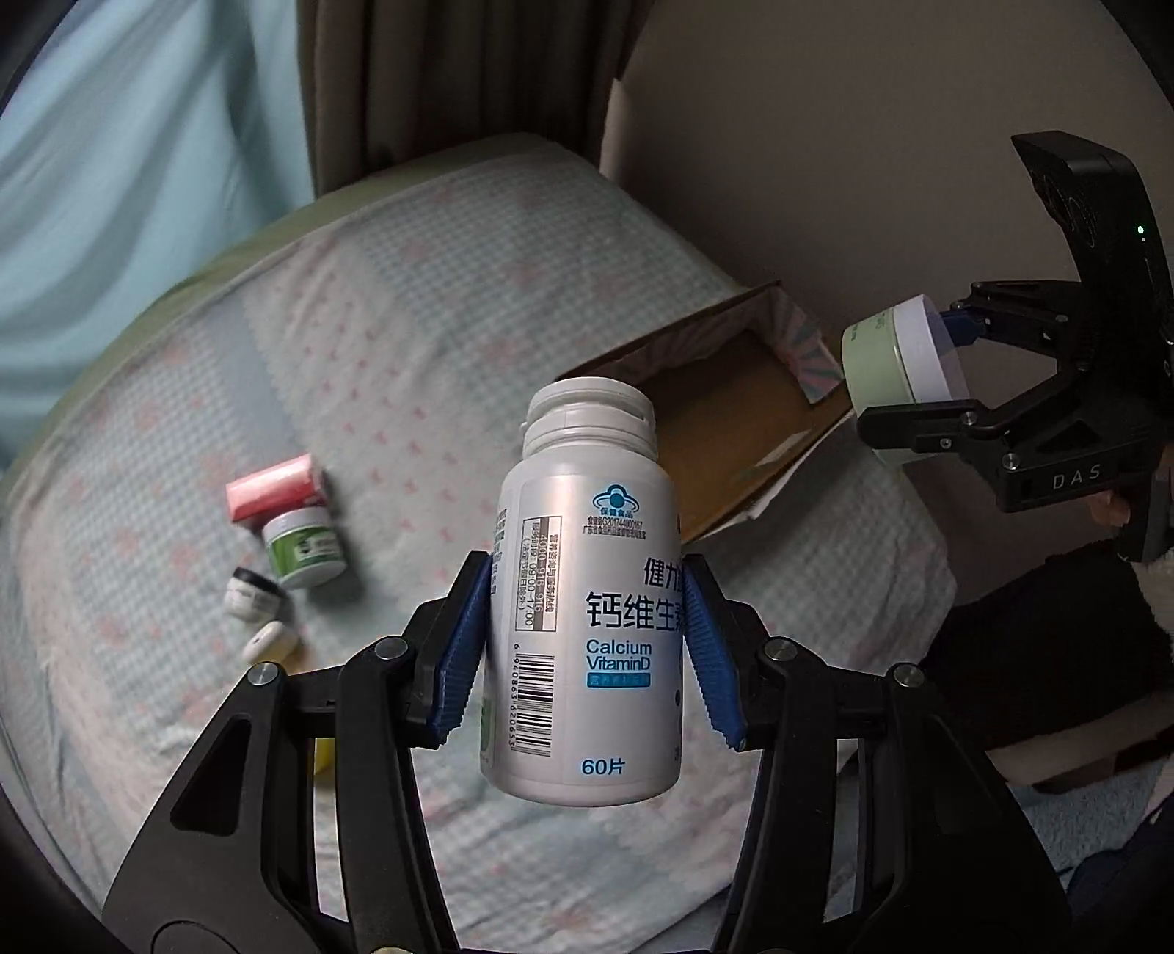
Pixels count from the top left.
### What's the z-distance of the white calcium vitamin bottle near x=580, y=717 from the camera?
7.8 centimetres

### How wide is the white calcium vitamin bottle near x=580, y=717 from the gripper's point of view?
4.4 centimetres

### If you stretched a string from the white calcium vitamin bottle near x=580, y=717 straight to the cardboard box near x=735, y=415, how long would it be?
48.8 centimetres

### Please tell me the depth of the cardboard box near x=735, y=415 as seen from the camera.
52.4 centimetres

